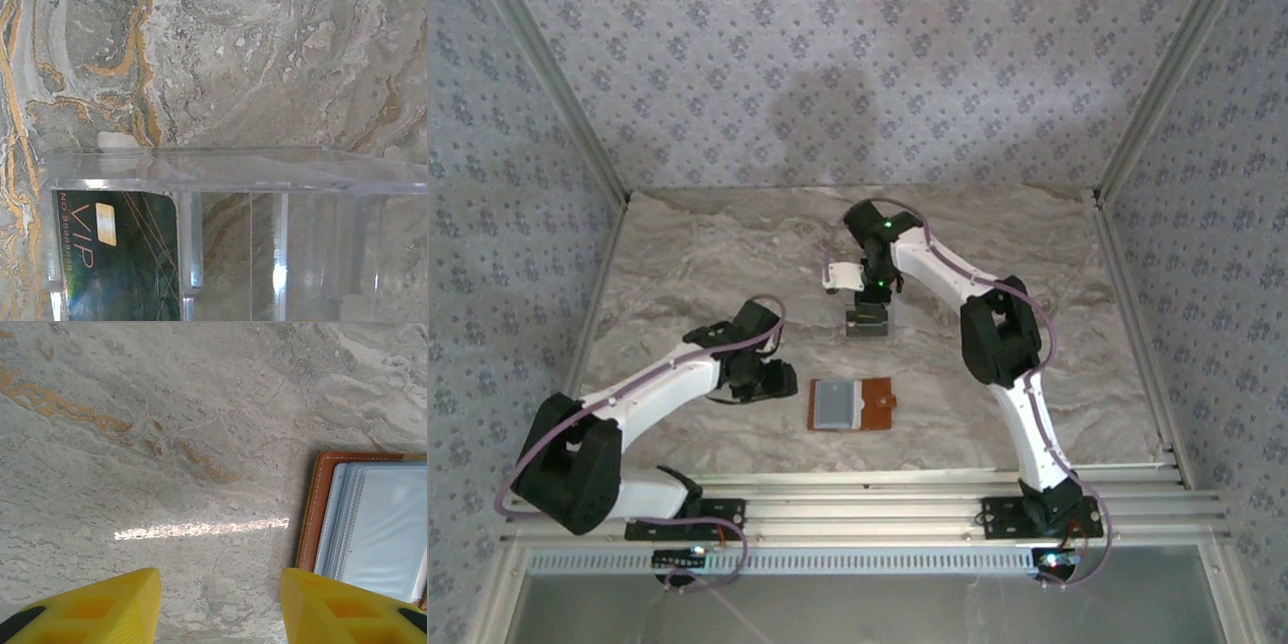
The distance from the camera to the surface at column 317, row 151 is 132 mm.
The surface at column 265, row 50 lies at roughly 129 mm from the camera.
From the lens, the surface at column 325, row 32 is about 128 mm away.
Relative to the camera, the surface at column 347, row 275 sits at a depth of 138 mm.
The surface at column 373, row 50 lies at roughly 129 mm from the camera.
